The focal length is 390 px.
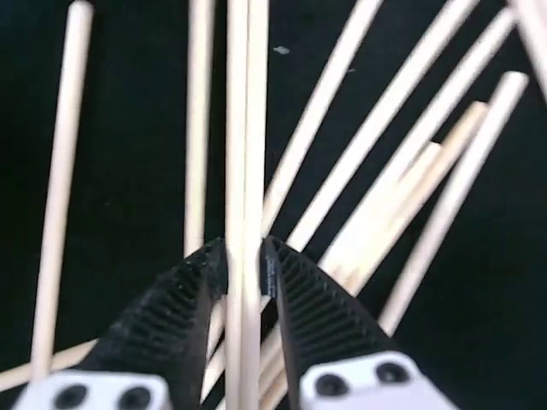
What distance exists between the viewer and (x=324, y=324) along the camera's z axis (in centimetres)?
9.4

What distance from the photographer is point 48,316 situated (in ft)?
0.43

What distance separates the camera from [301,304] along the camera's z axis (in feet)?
0.33

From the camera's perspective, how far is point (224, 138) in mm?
125

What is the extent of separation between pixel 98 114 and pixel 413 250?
0.11 m

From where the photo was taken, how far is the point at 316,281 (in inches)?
4.24

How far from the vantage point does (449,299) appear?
0.455ft

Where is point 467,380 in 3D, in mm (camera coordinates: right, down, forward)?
(74, 68, 145)

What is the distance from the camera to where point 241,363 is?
13.0 cm

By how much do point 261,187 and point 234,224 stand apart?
1.5 centimetres

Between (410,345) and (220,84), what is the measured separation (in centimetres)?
11.3

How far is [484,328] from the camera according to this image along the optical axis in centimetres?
14.2

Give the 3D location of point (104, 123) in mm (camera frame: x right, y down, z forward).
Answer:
(-52, -24, 123)

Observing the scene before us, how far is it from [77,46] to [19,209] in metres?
0.06

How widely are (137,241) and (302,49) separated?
8.2 cm

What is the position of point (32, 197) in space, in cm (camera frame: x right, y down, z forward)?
(-7.6, 0.0, 12.5)

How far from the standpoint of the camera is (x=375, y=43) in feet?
0.40

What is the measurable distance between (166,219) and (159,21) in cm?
6.1
